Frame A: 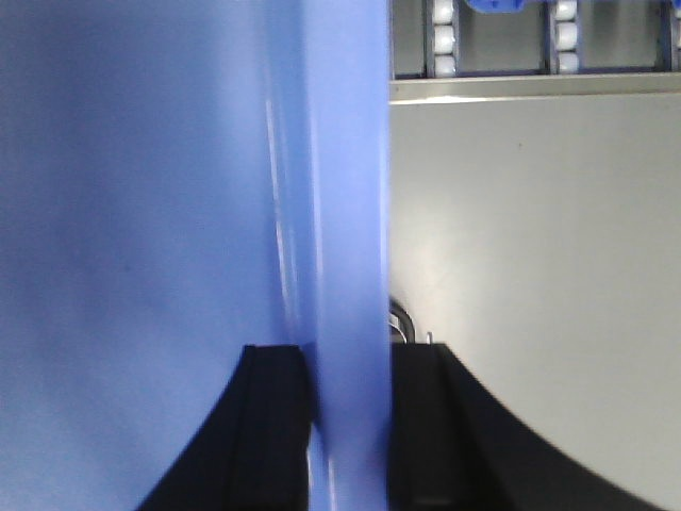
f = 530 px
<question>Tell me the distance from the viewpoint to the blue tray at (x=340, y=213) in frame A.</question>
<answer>9.7 cm</answer>
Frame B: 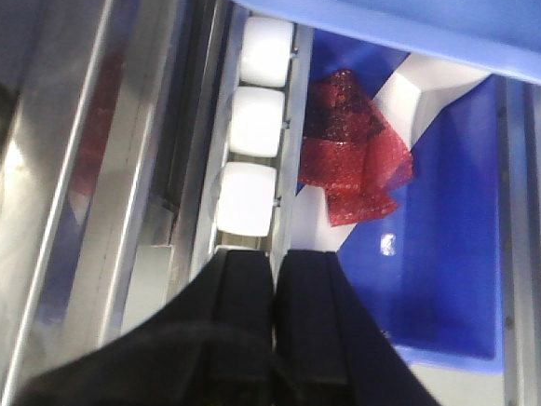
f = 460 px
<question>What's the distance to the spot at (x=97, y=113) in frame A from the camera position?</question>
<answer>15.7 cm</answer>
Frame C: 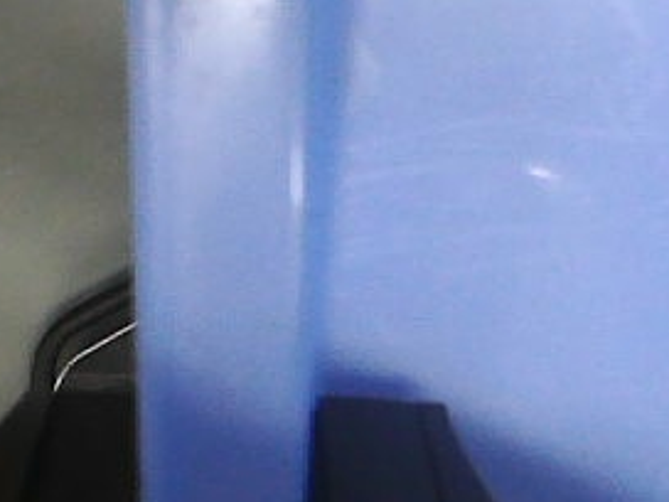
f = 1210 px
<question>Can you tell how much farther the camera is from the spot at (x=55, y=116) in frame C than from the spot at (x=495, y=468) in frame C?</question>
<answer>86.3 cm</answer>
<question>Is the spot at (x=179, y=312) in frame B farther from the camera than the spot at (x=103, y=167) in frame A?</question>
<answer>no</answer>
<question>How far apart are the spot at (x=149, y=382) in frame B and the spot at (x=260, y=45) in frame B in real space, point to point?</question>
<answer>19.2 cm</answer>
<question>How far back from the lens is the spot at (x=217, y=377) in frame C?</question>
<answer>9.8 cm</answer>
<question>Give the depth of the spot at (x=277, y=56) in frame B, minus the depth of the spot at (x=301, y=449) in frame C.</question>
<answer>12.3 cm</answer>
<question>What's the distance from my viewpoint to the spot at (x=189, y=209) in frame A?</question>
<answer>15.9 cm</answer>
